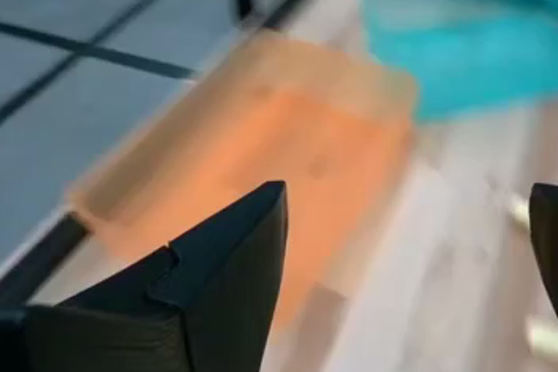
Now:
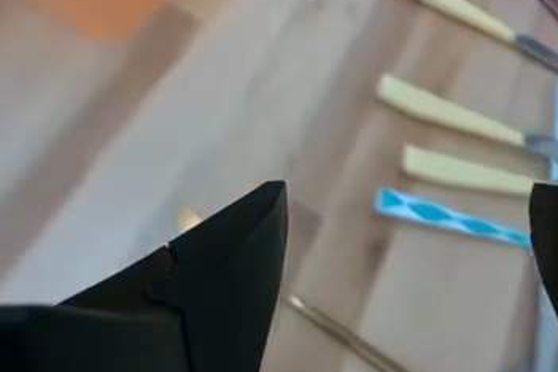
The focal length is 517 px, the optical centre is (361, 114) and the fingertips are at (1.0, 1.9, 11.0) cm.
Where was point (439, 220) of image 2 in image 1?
out of view
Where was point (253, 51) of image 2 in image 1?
[399, 319]
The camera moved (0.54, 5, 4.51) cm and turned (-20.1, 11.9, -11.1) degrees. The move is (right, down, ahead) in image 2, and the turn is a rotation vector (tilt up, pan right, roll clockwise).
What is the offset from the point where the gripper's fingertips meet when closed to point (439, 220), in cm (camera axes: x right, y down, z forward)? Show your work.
Match in image 1: out of view, so can't triangulate
Depth ≈ 31.8 cm
Right of the camera = (x - centre x) * depth / focal length = (439 - 361) * 31.8 / 517 = 4.8 cm
Down from the camera = (y - centre y) * depth / focal length = (220 - 114) * 31.8 / 517 = 6.5 cm
Offset = (right, down, depth) - fingertips = (4.8, 6.5, 31.8) - (1.0, 1.9, 11.0) = (3.8, 4.6, 20.8) cm
Is that point where the fingertips would close? no
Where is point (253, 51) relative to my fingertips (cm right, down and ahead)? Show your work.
Match in image 1: (399, 319)
Lens distortion: small
Corrected for the turn = (399, 319) rotated by (20.1, -11.9, 11.1) degrees = (271, 123)
Shift in y = 123 - 51 = 72 px
Pixels from centre = 123 - 114 = 9 px
Depth = (focal length * move down - pixels from centre * move ahead) / shift = (517 * 5 - 9 * 4.51) / 72 = (2585 - 40.59) / 72 = 2544.41 / 72 = 35.3 cm
Right of the camera = (x - centre x) * depth / focal length = (253 - 361) * 35.3 / 517 = -7.4 cm
Down from the camera = (y - centre y) * depth / focal length = (51 - 114) * 35.3 / 517 = -4.3 cm
Offset = (right, down, depth) - fingertips = (-7.4, -4.3, 35.3) - (1.0, 1.9, 11.0) = (-8.4, -6.2, 24.3) cm
Is that point where the fingertips would close? no
